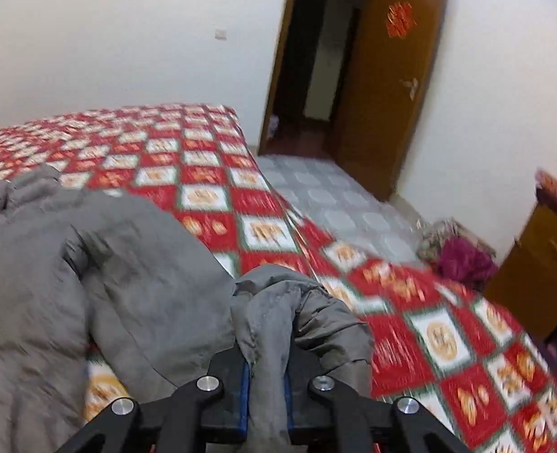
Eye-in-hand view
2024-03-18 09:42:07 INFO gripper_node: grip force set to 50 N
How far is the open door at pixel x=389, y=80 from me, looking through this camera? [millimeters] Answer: 1940 mm.
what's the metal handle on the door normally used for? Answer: it's used for opening and closing the door.
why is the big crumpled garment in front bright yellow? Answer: it isn't yellow, the garment is dark grey.
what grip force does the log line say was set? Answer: the grip force was set to 50 N.
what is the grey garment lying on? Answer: a red patterned bedspread
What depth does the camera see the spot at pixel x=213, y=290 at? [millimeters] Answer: 270 mm.
